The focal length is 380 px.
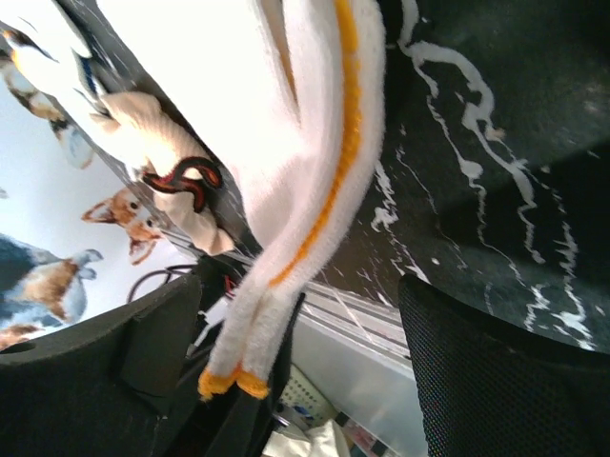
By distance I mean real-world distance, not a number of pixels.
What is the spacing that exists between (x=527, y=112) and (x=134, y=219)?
803 mm

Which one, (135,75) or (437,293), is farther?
(135,75)

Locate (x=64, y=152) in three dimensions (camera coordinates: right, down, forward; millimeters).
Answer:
(-459, -152, 704)

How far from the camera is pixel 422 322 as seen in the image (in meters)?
0.118

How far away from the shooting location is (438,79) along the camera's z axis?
0.336 ft

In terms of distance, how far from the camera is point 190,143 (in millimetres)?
249

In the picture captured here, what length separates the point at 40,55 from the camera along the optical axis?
1.274ft

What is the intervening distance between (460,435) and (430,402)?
22 mm

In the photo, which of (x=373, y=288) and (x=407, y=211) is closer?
(x=407, y=211)

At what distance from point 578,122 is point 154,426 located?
0.132 m

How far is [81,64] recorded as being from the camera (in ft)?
0.966

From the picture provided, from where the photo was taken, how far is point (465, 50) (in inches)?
3.61

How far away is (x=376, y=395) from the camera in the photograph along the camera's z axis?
451 mm

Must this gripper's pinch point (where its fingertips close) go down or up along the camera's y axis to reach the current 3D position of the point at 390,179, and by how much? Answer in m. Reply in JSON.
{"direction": "up", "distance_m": 0.041}

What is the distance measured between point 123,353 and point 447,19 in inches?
4.32

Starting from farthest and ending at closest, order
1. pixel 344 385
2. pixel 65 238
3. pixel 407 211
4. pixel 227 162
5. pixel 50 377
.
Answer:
pixel 65 238
pixel 344 385
pixel 227 162
pixel 407 211
pixel 50 377

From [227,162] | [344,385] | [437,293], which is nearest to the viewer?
[437,293]

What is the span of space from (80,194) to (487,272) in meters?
0.776

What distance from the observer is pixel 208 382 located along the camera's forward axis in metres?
0.162

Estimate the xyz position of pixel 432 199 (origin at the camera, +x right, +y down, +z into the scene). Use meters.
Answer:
(0.047, -0.012, 0.139)

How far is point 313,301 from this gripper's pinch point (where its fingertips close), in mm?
216

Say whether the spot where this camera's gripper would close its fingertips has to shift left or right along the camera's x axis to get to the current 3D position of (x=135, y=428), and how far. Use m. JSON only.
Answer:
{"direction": "left", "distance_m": 0.039}

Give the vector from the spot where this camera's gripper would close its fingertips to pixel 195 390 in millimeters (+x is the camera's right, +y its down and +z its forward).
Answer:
(-52, 59, 35)

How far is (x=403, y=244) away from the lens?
0.175m

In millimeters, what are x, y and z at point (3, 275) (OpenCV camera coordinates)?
(-545, 78, 666)

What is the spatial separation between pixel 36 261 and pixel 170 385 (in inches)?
29.12

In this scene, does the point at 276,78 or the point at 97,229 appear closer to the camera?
the point at 276,78
